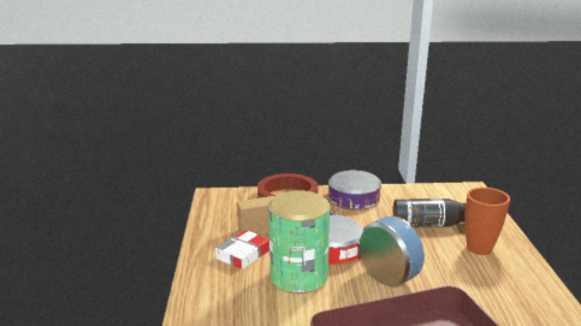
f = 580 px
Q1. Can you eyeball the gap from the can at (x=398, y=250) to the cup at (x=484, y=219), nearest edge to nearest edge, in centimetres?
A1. 11.0

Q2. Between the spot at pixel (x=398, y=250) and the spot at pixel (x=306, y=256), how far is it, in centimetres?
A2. 11.1

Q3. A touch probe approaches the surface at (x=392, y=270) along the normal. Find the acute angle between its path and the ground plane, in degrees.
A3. 0

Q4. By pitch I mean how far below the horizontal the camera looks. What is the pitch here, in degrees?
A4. 23

